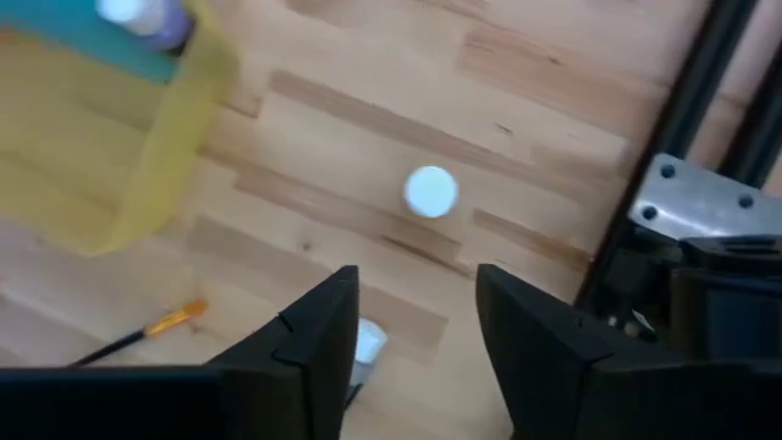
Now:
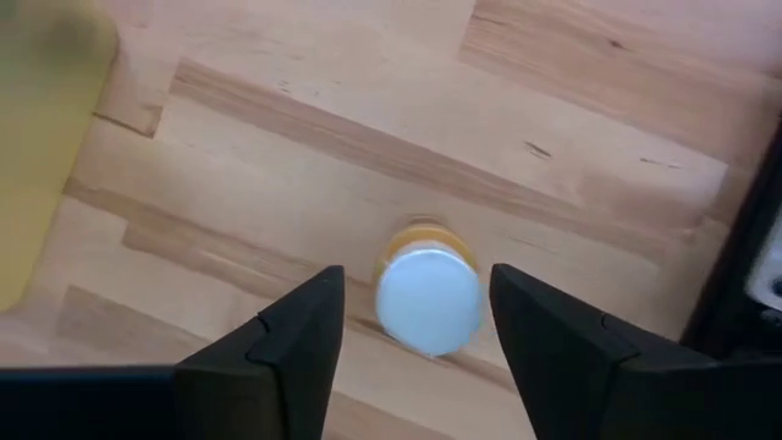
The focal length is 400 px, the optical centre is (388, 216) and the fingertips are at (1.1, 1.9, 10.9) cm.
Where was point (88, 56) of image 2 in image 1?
[224, 67]
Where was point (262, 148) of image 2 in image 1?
[327, 126]
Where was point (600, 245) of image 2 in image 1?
[543, 190]
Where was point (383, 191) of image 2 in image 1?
[403, 154]
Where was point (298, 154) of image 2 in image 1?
[350, 130]
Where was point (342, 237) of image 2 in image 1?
[376, 182]
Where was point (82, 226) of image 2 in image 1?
[208, 175]
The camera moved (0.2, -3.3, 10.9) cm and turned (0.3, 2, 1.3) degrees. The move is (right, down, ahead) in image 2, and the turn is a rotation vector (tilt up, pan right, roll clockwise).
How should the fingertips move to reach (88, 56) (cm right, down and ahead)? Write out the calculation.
In image 1: (224, 67)
Lens distortion: small
Corrected for the turn = (224, 67) rotated by (-0.3, -2, -1.3) degrees = (204, 71)
Shift in x = 204 − 88 = 116 px
Pixels from centre = 204 − 388 = -184 px
Depth = (focal length × move right − pixels from centre × move ahead) / shift = (400 × 0.2 − (-184) × 10.9) / 116 = (80 − (-2005.6)) / 116 = 2085.6 / 116 = 18.0 cm
Right of the camera ≈ -13.7 cm
Down from the camera ≈ -7.3 cm
From the fingertips = (right, down, depth) − fingertips = (-13.7, -7.3, 18.0) − (1.1, 1.9, 10.9) = (-14.8, -9.2, 7.1) cm
Is that point where the fingertips would close? no
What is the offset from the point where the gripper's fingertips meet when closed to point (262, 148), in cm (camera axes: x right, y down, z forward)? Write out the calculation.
In image 1: (327, 126)
Lens distortion: small
Corrected for the turn = (327, 126) rotated by (-0.3, -2, -1.3) degrees = (311, 129)
Shift in x = 311 − 262 = 49 px
Pixels from centre = 311 − 388 = -77 px
Depth = (focal length × move right − pixels from centre × move ahead) / shift = (400 × 0.2 − (-77) × 10.9) / 49 = (80 − (-839.3)) / 49 = 919.3 / 49 = 18.8 cm
Right of the camera = (x − centre x) × depth / focal length = (262 − 388) × 18.8 / 400 = -5.9 cm
Down from the camera = (y − centre y) × depth / focal length = (148 − 216) × 18.8 / 400 = -3.2 cm
From the fingertips = (right, down, depth) − fingertips = (-5.9, -3.2, 18.8) − (1.1, 1.9, 10.9) = (-7.0, -5.1, 7.9) cm
Is that point where the fingertips would close? no
